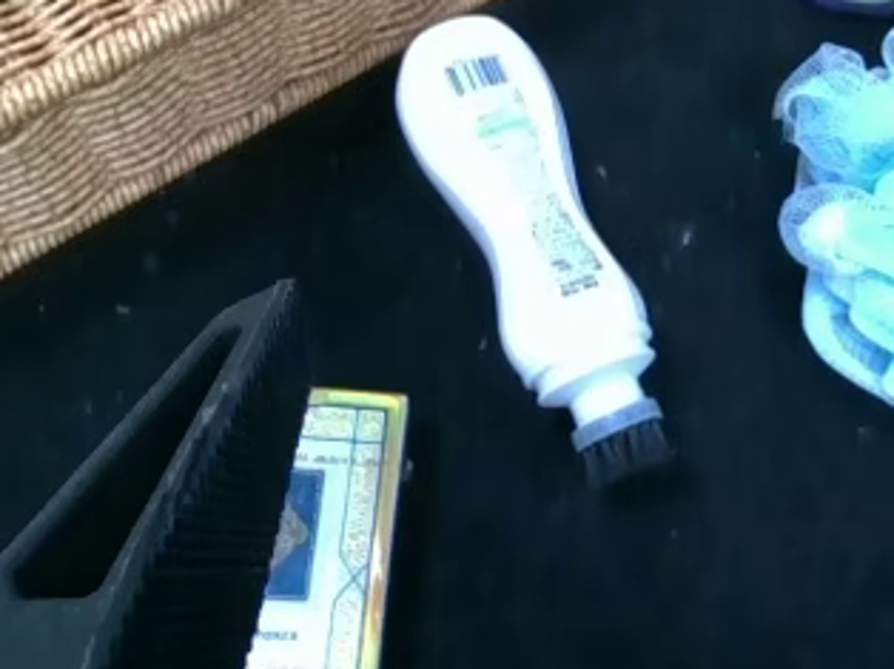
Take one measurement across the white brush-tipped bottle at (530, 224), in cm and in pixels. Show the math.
True size ≈ 14.8 cm
Edges: (438, 24), (644, 469)
Size in pixels = √((644 − 438)² + (469 − 24)²) = 490 px
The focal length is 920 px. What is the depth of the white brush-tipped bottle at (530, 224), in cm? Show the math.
Distance = focal length × true size ÷ size in pixels = 920 × 14.8 ÷ 490 = 27.8 cm
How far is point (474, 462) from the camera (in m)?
0.27
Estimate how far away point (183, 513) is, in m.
0.08
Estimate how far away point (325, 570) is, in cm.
24.0
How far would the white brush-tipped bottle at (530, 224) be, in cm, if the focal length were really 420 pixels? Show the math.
Distance = focal length × true size ÷ size in pixels = 420 × 14.8 ÷ 490 = 12.7 cm
